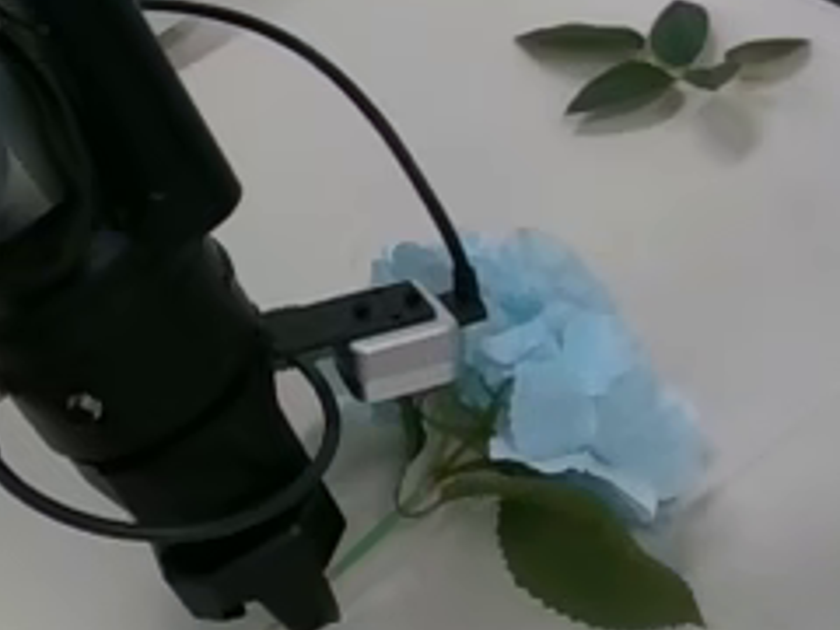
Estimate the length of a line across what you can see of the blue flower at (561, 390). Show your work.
Physical span ≈ 12.3 cm
Edge pixels: (470, 258), (651, 519)
Apparent span = √((651 − 470)² + (519 − 258)²) = 318 px
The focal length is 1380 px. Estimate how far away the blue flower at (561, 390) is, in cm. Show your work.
Depth = focal length × physical span / apparent span = 1380 × 12.3 / 318 = 53.4 cm
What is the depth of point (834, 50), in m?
0.68
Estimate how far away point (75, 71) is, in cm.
39.0
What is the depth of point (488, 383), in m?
0.53
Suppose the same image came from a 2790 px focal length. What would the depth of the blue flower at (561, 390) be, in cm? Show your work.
Depth = focal length × physical span / apparent span = 2790 × 12.3 / 318 = 107.9 cm
